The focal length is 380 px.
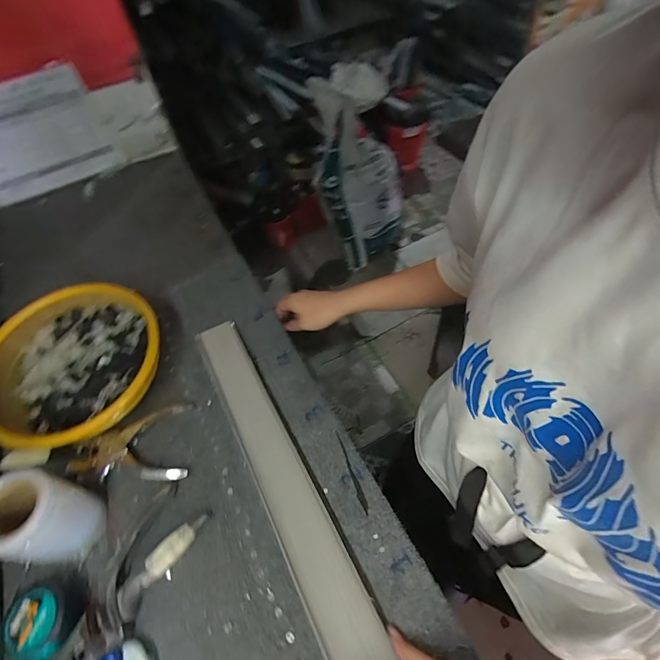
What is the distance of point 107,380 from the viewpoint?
514 mm

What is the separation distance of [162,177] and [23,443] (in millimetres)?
692

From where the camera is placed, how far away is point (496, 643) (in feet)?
3.389

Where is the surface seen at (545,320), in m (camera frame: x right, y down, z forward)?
(0.131, -0.006, 0.229)

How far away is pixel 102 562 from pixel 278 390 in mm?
277

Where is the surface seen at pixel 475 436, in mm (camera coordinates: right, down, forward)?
(132, 97, 341)

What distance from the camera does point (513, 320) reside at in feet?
0.797

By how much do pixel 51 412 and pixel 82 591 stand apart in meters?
0.228

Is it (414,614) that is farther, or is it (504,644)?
(504,644)

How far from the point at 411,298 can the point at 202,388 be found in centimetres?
32.8

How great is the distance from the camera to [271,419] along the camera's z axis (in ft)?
1.627

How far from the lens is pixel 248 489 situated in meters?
0.456

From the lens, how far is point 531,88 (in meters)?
0.229

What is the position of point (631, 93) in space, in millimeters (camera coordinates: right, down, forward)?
(144, -113, 180)

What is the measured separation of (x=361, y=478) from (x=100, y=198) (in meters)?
0.888

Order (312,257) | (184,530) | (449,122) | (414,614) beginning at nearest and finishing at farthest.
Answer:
(414,614)
(184,530)
(312,257)
(449,122)

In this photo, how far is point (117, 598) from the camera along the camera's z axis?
15.06 inches

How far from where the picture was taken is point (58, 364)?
53.4 cm

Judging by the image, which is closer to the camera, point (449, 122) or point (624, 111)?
point (624, 111)

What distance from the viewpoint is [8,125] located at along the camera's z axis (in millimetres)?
789

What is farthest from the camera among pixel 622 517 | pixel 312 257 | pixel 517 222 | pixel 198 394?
pixel 312 257

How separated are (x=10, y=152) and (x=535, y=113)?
103.2cm

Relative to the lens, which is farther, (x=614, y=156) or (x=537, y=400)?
(x=537, y=400)
